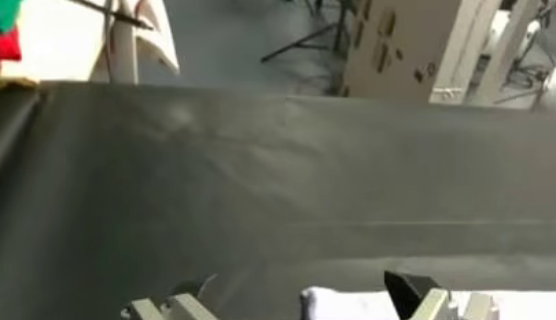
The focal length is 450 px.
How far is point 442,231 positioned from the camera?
0.317 m

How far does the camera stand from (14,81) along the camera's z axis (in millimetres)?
386

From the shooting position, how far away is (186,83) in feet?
6.782

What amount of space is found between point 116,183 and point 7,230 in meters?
0.071

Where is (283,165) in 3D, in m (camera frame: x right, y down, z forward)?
(0.005, 0.004, 0.353)

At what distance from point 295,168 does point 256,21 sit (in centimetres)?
257.4

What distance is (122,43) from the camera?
92.2cm

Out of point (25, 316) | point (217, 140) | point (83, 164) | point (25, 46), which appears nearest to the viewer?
point (25, 316)

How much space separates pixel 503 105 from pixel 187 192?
2343 millimetres

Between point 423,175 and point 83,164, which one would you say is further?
point 423,175

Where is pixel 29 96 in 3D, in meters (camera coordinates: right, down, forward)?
(-0.208, -0.053, 0.381)

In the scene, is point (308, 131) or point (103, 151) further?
point (308, 131)

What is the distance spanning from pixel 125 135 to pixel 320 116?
0.171 metres

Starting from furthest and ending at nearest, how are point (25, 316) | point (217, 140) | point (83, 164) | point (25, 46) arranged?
point (25, 46) > point (217, 140) > point (83, 164) > point (25, 316)

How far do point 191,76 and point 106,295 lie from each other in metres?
1.965

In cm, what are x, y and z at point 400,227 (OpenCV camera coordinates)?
(8.6, 4.7, 31.5)

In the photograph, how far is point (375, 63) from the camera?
5.405 ft

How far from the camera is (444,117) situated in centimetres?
44.4

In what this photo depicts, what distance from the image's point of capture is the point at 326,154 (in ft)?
1.218

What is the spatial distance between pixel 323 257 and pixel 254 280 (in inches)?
1.90

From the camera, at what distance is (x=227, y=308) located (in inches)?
9.72

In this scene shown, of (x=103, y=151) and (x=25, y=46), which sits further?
(x=25, y=46)

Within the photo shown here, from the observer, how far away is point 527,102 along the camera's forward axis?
2.327 metres
